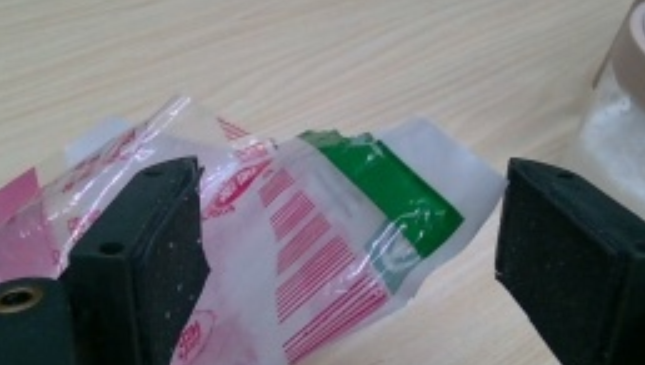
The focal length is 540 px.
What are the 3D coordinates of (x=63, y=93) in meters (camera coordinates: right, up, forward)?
(-0.152, 0.052, 0.317)

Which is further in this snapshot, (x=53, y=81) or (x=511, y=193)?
(x=53, y=81)

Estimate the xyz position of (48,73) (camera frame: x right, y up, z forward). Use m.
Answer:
(-0.167, 0.066, 0.329)

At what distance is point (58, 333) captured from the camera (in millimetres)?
62

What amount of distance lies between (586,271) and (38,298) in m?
0.075

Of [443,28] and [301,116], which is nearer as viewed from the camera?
[301,116]

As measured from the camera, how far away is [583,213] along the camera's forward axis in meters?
0.082

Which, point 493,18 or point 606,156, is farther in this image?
point 493,18

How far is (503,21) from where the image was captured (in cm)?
38.4

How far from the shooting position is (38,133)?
291 mm

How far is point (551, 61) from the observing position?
350mm

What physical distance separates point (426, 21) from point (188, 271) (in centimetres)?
33.0

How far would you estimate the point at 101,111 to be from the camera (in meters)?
0.305

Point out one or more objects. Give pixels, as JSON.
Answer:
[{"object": "crinkled pink-and-green plastic sachet", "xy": [248, 253]}]

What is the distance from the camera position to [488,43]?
36.3 centimetres

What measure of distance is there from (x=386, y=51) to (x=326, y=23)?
0.165 feet

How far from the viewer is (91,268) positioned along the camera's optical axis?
0.230 ft

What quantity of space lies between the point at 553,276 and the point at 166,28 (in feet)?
1.104
